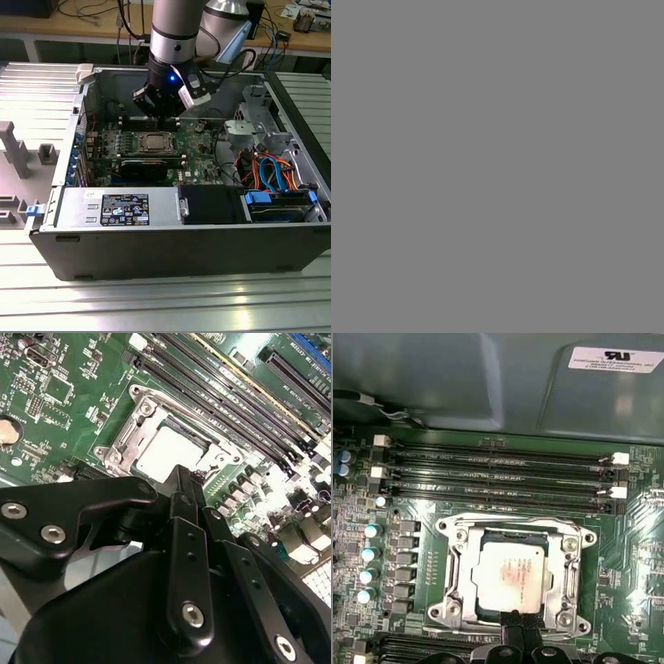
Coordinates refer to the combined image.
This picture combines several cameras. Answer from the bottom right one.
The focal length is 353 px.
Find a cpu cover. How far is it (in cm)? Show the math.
Location: (515, 530)
Endpoints: (446, 571), (578, 580)
Apparent size = sqrt((578 - 446)^2 + (580 - 571)^2) = 132 px
Real size ≈ 8.3 cm
Distance from the camera = focal length * real size / apparent size = 353 * 8.3 / 132 = 22.2 cm
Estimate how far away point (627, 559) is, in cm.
22.3
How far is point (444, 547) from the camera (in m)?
0.228
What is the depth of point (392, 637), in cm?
22.2
